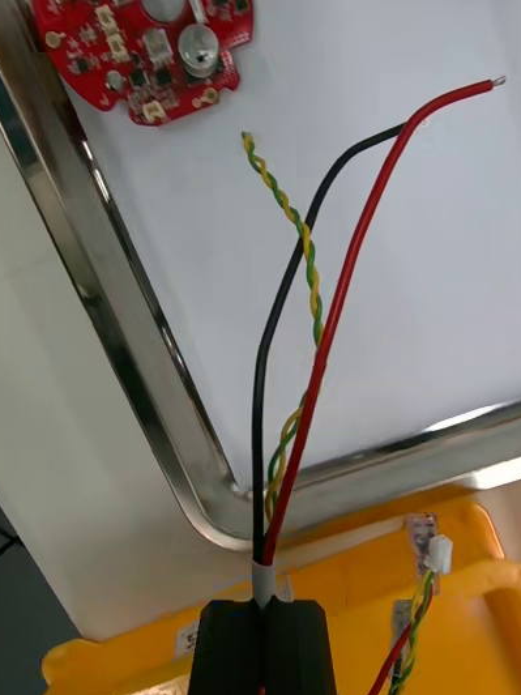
Q: Estimate the distance from the camera to the surface at column 50, row 354.
Options: 27.4 centimetres | 6.4 centimetres | 16.9 centimetres | 10.4 centimetres
A: 27.4 centimetres
Q: How far is the surface at column 285, row 565 from me, looking through this camera?
Options: 29.9 centimetres | 15.6 centimetres
A: 29.9 centimetres
Q: What is the distance between the camera and the surface at column 105, row 647?
Options: 31.2 centimetres | 63.3 centimetres
A: 31.2 centimetres
Q: Please report the distance between the lens and the surface at column 127, row 329.
Options: 24.3 centimetres | 34.7 centimetres
A: 24.3 centimetres
Q: Can you tell me which is farther away, the surface at column 95, row 72 or the surface at column 52, row 293?
Options: the surface at column 95, row 72 | the surface at column 52, row 293
A: the surface at column 52, row 293
Q: How far is the surface at column 189, row 127 from where the picture was taken?
Options: 23.8 centimetres | 16.0 centimetres | 10.7 centimetres
A: 23.8 centimetres
